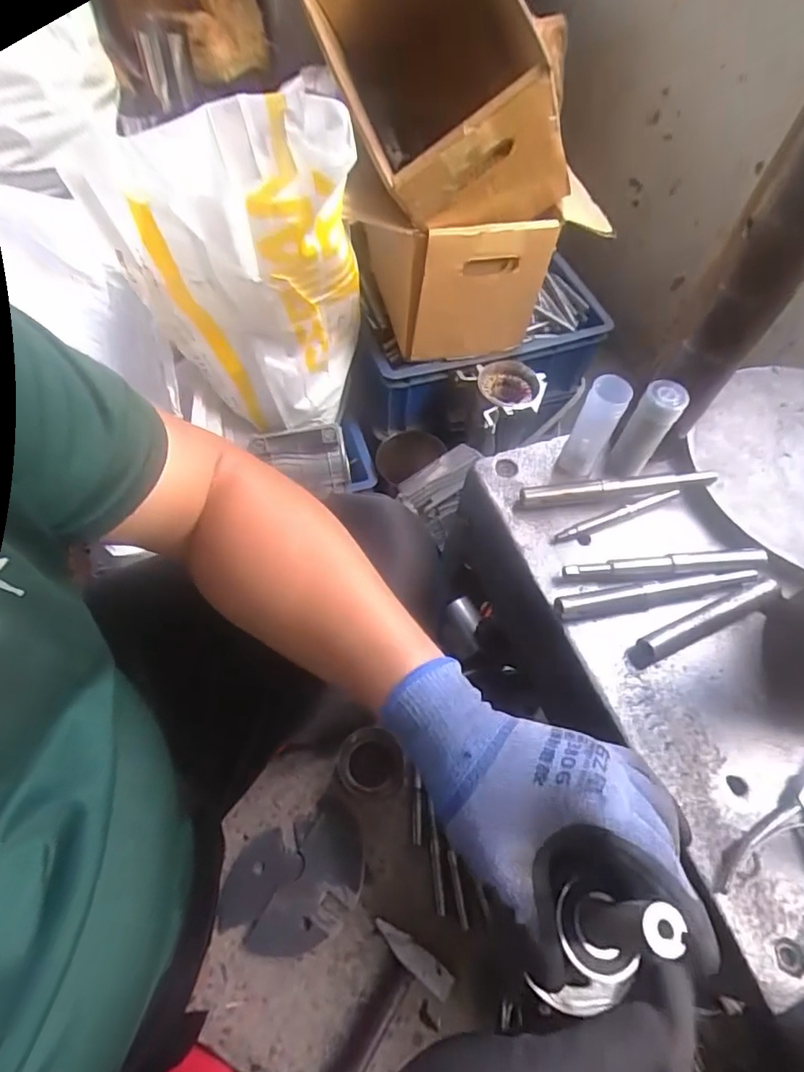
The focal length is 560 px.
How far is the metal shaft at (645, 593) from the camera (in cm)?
48.1
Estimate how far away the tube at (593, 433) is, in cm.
51.9
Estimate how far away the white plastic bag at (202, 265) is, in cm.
70.6
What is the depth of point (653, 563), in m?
0.485
